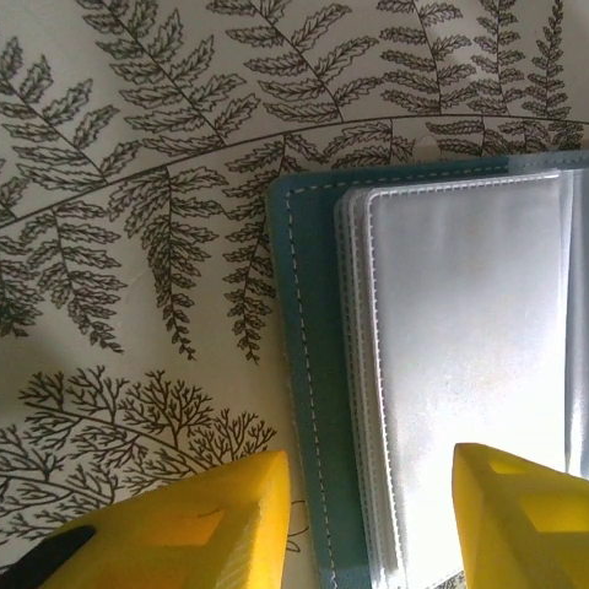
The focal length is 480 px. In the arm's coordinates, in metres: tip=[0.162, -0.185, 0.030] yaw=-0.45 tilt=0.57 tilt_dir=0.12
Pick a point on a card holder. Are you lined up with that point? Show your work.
Card holder: at (531, 315)
Going straight down, the gripper lands at: (346, 446)
Gap right in the picture ≈ 0.048 m
Gap up in the picture ≈ 0.024 m
Picture right, in the arm's axes = (cos(yaw), sin(yaw)) = (cos(-0.45), sin(-0.45)) = (0.900, -0.435)
Picture up, in the arm's axes = (-sin(yaw), cos(yaw)) = (0.435, 0.900)
Move = gap right × picture right + gap up × picture up = 0.048 × (0.900, -0.435) + 0.024 × (0.435, 0.900) = (0.054, 0.001) m
Goal = tip + move = (0.162, -0.185) + (0.054, 0.001) = (0.216, -0.184) m
Distance to move = √(0.054² + 0.001²) = 0.054 m
Lined up (within 0.02 m)? 0.054 ≥ 0.02, so no
